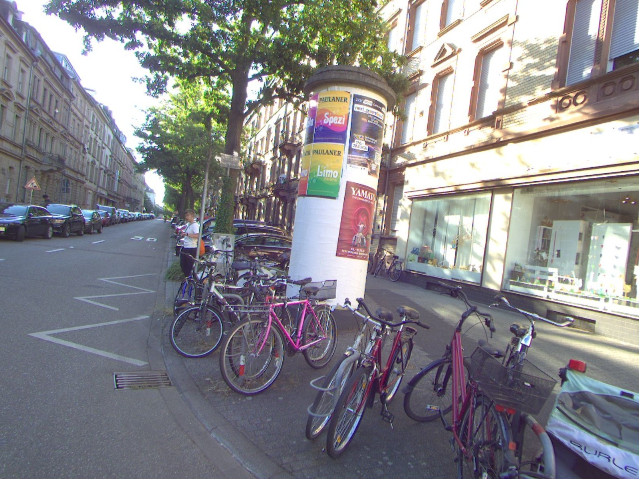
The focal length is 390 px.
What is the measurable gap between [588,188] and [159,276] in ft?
38.1

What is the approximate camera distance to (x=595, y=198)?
10.8 metres

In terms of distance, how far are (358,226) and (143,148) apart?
30.2 m

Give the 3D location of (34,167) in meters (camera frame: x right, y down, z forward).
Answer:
(-24.73, -6.05, 36.08)

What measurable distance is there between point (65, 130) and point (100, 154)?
22.7m

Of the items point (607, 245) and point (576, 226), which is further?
point (576, 226)

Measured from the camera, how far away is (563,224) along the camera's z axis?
9.74 m

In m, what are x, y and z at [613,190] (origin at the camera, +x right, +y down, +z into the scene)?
(6.41, -1.03, 8.24)

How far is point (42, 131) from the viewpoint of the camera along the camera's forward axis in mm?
37815

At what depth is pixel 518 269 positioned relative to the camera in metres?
10.4

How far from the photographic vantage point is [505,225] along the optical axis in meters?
10.5

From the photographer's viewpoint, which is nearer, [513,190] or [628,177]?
[628,177]

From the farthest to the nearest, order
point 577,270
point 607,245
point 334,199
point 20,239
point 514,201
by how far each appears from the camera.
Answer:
point 20,239
point 514,201
point 577,270
point 607,245
point 334,199

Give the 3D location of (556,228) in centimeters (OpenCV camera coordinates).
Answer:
(598, -28, 959)

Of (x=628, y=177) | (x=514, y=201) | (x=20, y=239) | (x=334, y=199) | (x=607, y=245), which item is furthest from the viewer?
(x=20, y=239)

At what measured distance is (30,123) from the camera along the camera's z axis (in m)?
34.5

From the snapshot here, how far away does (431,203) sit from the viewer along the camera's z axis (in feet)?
48.2

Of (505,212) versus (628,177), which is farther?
(505,212)

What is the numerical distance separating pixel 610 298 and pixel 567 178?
2.70 metres

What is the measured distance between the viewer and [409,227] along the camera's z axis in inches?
585

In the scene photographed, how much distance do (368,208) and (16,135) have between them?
36.0m

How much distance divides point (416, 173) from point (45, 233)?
16272 millimetres

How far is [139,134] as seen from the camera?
30098mm
